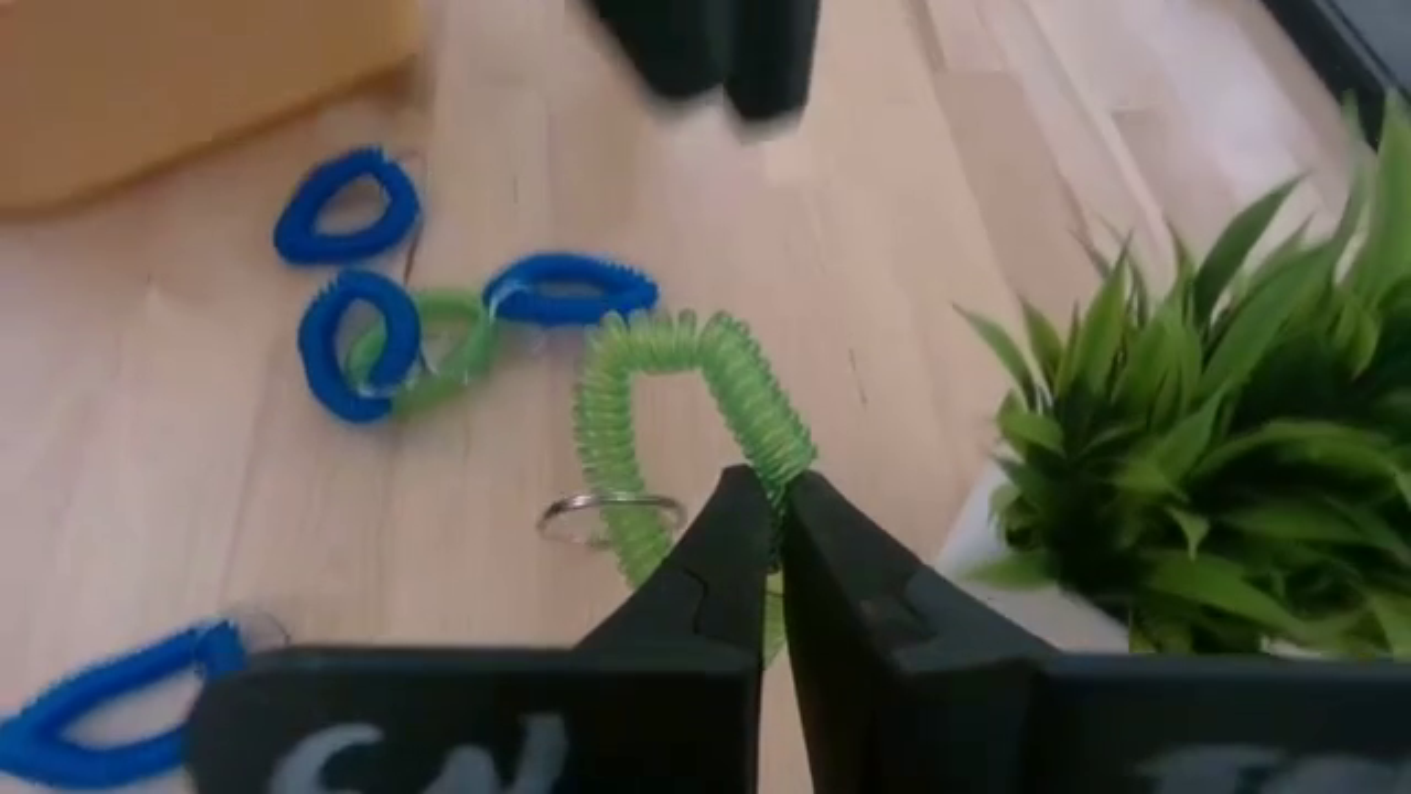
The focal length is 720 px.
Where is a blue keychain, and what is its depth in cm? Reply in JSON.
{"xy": [311, 245], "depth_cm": 25.8}
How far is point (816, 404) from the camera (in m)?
0.26
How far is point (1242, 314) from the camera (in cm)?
13.8
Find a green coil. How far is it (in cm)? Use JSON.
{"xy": [653, 342], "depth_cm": 11.0}
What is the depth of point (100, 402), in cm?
22.7
